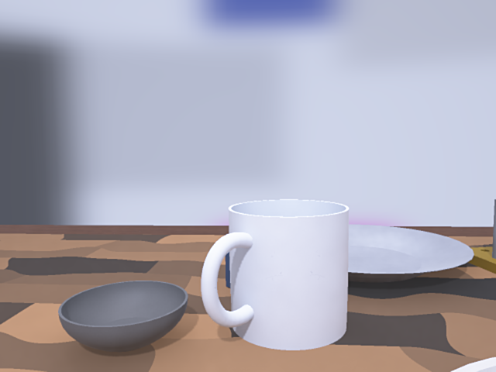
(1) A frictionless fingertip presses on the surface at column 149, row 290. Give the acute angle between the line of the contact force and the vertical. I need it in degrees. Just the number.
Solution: 72
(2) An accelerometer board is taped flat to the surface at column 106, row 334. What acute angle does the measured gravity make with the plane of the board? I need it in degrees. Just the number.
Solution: 12
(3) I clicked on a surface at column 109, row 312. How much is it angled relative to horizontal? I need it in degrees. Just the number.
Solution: 41
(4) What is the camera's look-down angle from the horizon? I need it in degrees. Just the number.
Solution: 5
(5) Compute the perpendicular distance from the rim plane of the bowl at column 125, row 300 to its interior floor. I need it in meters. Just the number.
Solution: 0.023
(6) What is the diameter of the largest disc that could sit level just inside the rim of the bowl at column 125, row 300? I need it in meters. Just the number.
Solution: 0.082
